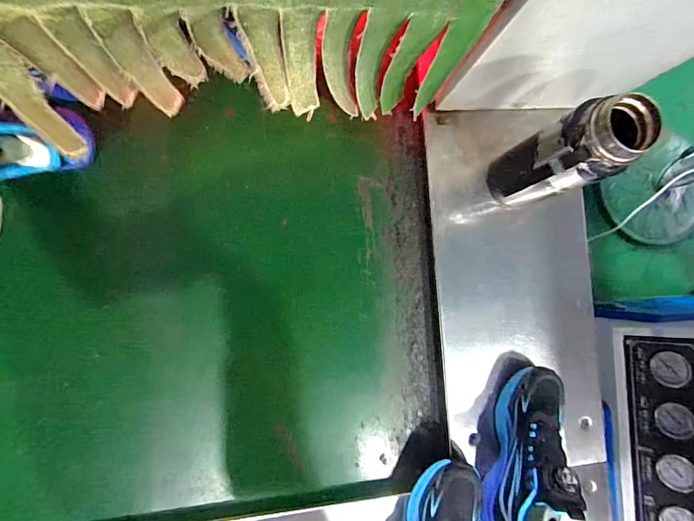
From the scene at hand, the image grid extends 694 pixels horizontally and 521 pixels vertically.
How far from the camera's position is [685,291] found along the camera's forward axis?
53.79 inches

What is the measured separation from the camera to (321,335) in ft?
1.96

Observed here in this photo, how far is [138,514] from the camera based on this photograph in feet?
1.78

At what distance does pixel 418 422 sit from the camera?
614 millimetres

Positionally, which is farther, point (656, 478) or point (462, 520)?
point (656, 478)

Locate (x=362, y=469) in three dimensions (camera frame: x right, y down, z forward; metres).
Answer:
(0.022, 0.294, 0.595)

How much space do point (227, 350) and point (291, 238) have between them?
178 mm

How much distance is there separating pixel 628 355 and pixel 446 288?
0.37 m

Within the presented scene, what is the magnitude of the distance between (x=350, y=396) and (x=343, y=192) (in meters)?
0.29

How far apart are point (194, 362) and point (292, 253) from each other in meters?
0.20

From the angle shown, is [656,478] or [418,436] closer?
[418,436]

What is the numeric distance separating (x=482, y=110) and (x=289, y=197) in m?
0.31

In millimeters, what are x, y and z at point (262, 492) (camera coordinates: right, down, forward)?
(-114, 313, 573)

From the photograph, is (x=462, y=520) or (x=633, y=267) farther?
(x=633, y=267)

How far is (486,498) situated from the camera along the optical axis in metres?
0.57

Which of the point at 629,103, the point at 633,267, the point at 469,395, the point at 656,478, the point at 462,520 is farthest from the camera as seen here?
the point at 633,267

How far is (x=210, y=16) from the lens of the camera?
0.41 metres

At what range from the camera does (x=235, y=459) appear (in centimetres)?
56.6

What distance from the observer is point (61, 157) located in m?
0.47

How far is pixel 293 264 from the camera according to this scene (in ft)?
1.99

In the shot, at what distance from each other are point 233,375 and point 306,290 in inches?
5.97

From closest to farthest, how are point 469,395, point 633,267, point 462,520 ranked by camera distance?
1. point 462,520
2. point 469,395
3. point 633,267

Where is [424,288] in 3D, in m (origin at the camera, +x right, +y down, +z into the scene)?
(0.113, 0.041, 0.624)
